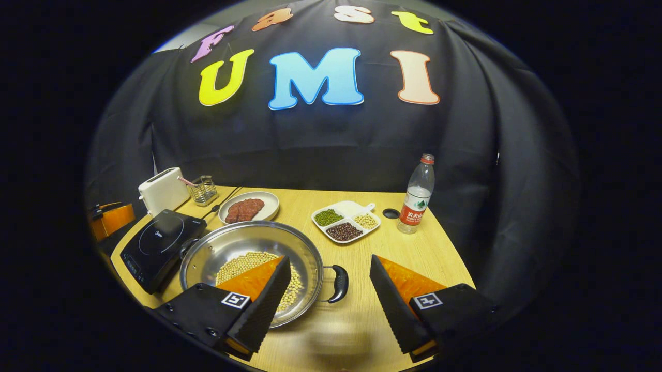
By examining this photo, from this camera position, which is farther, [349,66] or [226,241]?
[349,66]

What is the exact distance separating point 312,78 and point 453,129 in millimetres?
577

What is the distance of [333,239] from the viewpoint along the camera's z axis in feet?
1.21

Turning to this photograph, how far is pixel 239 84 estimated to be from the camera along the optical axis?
0.48m

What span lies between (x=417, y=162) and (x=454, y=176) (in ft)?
0.59

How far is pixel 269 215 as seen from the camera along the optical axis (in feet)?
1.45

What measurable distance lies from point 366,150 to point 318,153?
181 mm

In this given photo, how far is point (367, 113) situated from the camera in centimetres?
52.2

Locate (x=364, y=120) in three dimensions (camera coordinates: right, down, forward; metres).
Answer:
(0.114, -0.277, 0.536)

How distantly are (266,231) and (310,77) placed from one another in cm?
58.3

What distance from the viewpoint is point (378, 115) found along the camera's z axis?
1.711ft

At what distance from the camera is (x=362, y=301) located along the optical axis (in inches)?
8.79

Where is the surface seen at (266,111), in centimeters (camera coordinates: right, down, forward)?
(-25.6, -34.5, 54.5)

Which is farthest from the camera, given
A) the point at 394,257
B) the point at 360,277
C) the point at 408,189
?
the point at 408,189

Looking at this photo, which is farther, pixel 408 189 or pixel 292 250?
pixel 408 189

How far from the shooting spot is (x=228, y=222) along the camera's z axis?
408 mm

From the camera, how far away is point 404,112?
0.50 metres

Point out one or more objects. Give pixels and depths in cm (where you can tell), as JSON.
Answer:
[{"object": "black induction cooktop", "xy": [158, 245]}, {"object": "steel pot", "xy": [238, 245], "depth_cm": 31.4}, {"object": "water bottle", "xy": [416, 199]}]
